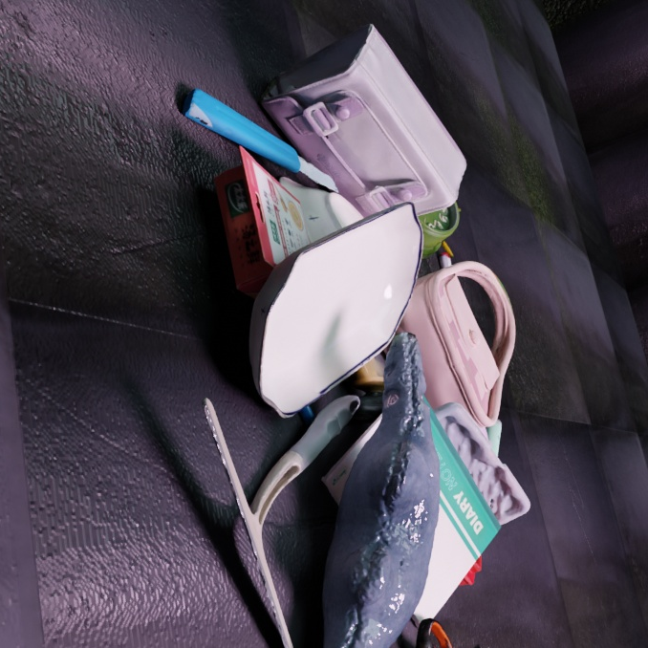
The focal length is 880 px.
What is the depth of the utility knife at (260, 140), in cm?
86.6
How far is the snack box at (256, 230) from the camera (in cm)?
78.8
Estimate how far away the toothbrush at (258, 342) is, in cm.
79.9
